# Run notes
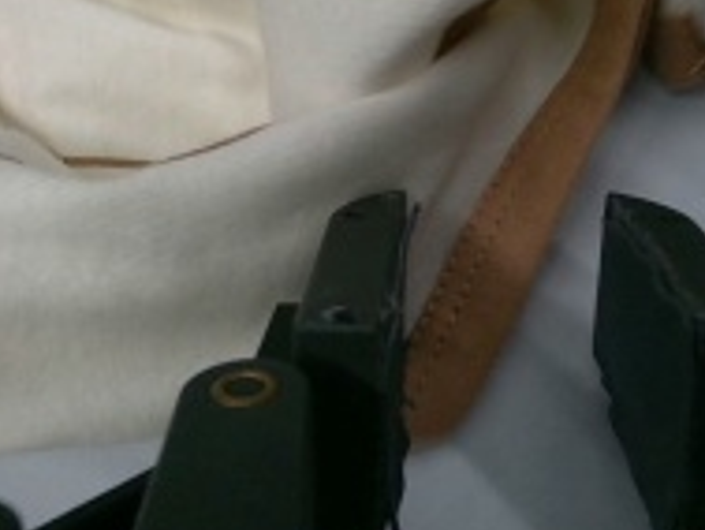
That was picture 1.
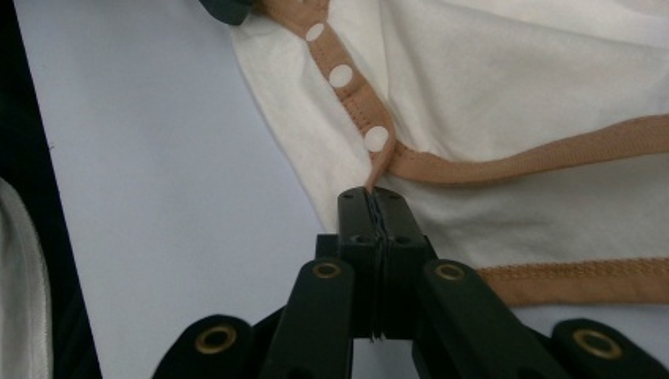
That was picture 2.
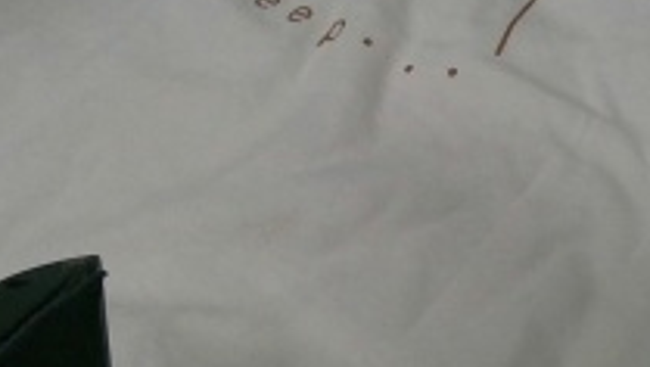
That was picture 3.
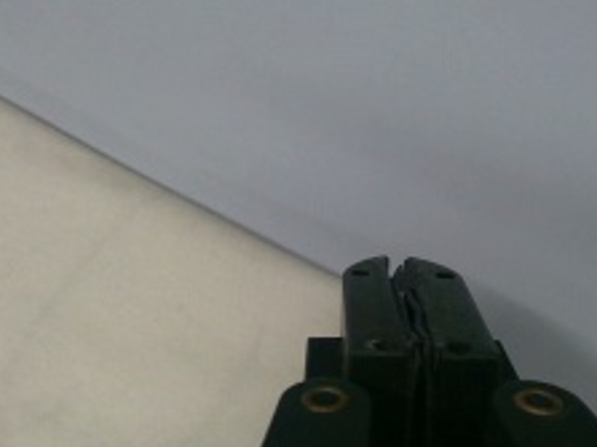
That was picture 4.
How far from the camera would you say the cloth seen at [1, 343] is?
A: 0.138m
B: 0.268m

A: 0.138m

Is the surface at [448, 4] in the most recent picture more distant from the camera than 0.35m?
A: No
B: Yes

A: No

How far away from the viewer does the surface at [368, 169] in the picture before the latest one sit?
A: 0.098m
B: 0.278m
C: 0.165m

C: 0.165m

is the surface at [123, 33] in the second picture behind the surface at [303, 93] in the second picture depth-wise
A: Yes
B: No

A: Yes

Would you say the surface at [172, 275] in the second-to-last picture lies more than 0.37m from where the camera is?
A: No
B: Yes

A: No

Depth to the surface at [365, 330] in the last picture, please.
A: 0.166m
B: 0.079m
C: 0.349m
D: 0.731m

B: 0.079m

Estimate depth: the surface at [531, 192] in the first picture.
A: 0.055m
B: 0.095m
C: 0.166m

B: 0.095m

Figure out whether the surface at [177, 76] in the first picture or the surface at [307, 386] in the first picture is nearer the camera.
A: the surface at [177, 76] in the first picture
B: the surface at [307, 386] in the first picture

B: the surface at [307, 386] in the first picture

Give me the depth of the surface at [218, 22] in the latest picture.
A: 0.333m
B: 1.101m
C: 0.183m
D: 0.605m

C: 0.183m

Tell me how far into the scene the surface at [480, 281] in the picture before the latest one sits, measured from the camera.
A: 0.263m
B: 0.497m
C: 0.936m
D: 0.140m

D: 0.140m

